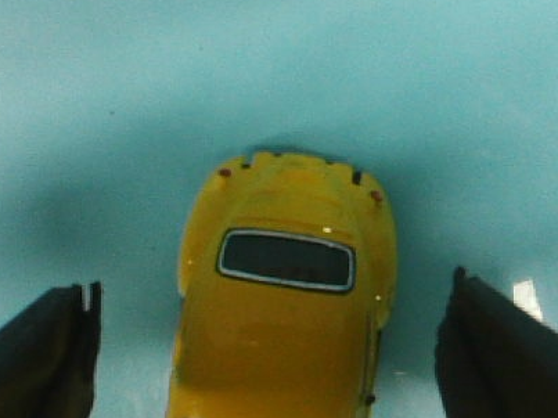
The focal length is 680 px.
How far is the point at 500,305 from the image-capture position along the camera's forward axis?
0.103 metres

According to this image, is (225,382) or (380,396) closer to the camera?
(225,382)

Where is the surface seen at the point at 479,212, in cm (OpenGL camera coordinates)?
(4.7, -0.1, -16.2)

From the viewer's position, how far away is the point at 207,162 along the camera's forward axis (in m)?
0.164

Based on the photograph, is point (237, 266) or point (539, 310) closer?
point (237, 266)

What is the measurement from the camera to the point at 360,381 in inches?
5.02

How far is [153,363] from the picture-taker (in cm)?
16.8

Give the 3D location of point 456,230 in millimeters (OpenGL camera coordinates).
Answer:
(42, -5, -162)

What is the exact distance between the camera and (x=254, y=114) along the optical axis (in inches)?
6.40

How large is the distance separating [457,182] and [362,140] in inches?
0.96

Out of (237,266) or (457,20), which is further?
(457,20)

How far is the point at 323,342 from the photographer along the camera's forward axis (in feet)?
0.411

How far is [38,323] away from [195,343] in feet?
0.115

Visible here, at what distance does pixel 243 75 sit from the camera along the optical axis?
162mm

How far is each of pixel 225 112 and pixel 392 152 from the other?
0.135ft

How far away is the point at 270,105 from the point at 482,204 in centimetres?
5.5

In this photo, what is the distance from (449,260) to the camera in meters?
0.163

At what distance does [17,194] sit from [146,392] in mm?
58

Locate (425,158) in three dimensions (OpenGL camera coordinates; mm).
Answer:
(35, 12, -161)

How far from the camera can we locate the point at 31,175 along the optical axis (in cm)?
16.6

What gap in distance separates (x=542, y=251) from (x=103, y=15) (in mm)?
118
